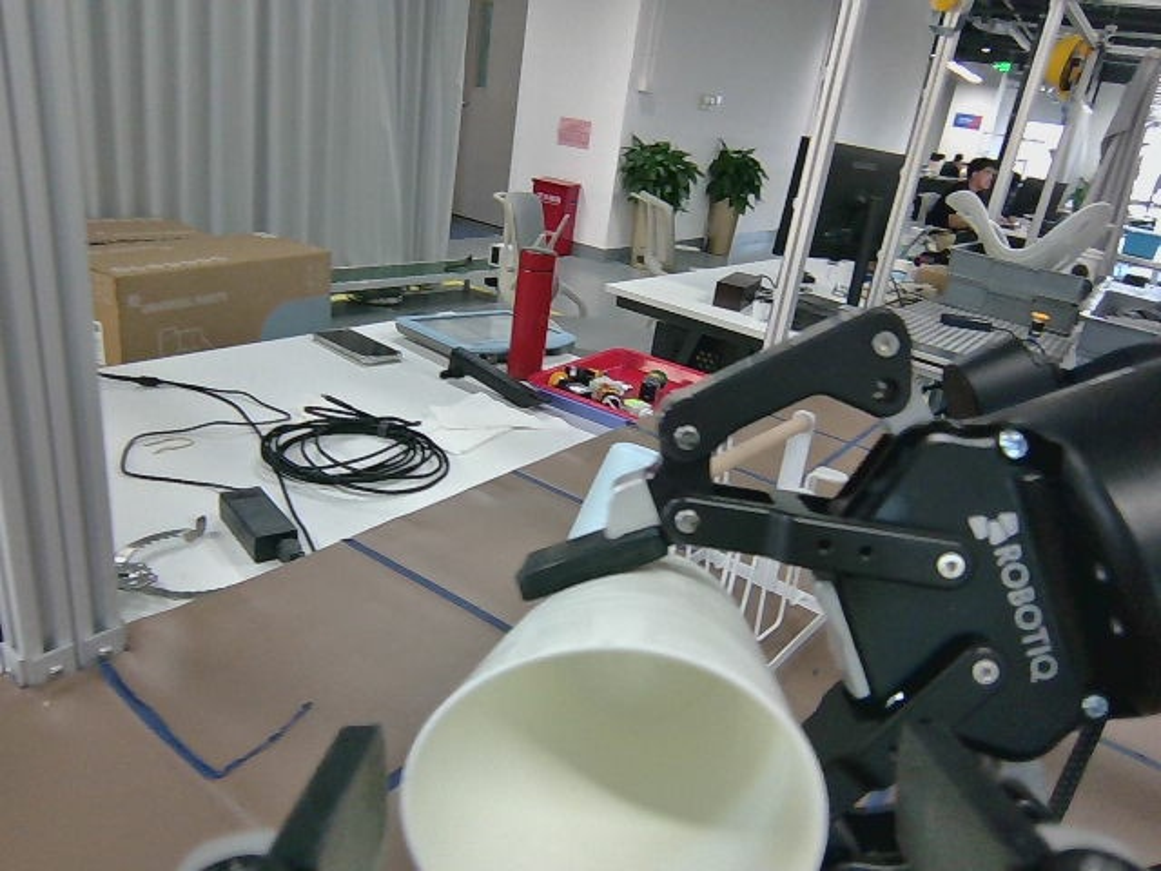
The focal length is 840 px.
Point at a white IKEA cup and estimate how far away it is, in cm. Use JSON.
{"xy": [623, 735], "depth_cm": 19.6}
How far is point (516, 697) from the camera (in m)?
0.187
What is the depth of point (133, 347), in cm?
265.6
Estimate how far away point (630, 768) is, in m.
0.194
